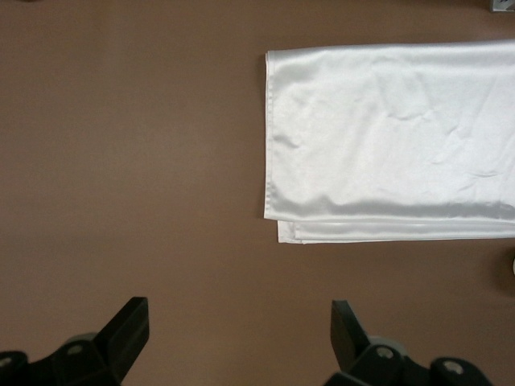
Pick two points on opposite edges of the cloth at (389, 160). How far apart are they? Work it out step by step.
Physical size: about 35.4 cm
Edge pixels: (387, 45), (392, 239)
Size in the image = sqrt((392 - 387)^2 + (239 - 45)^2) = 194 px
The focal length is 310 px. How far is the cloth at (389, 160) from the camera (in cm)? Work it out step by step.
Depth = focal length * physical size / size in the image = 310 * 35.4 / 194 = 56.6 cm
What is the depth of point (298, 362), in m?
0.612
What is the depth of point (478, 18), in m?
0.557
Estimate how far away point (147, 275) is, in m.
0.613
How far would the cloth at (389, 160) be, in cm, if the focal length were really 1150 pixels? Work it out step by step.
Depth = focal length * physical size / size in the image = 1150 * 35.4 / 194 = 209.8 cm
